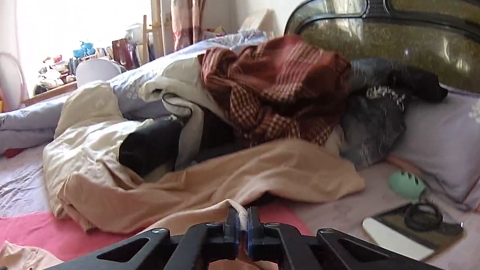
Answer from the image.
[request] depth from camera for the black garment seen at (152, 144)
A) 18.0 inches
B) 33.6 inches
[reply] A) 18.0 inches
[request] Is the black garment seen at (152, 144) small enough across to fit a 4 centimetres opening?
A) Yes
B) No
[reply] B) No
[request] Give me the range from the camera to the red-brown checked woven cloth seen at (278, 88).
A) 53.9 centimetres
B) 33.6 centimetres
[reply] A) 53.9 centimetres
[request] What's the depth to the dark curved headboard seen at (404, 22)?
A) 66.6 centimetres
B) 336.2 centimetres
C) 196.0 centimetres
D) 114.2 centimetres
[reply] A) 66.6 centimetres
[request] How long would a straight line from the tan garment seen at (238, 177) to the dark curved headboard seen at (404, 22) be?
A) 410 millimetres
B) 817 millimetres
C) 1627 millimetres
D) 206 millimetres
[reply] B) 817 millimetres
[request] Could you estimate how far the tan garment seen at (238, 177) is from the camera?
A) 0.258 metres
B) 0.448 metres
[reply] B) 0.448 metres
